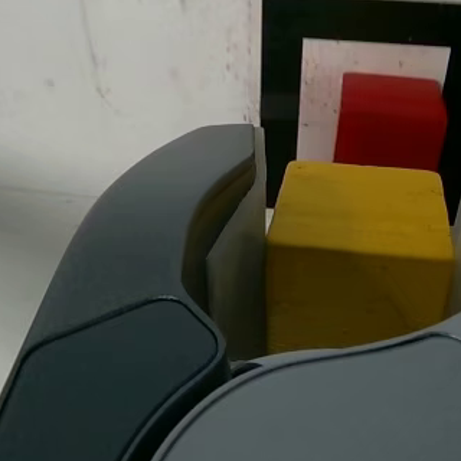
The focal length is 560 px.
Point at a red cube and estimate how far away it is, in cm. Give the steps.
Position in the image: (392, 115)
Edges: (338, 117), (446, 126)
Apparent span = √((446 − 338)² + (126 − 117)²) = 108 px
Real span ≈ 4.0 cm
Depth = focal length × real span ÷ apparent span = 560 × 4.0 ÷ 108 = 20.7 cm
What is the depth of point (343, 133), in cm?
21.6
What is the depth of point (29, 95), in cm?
27.2
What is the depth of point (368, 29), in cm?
23.0
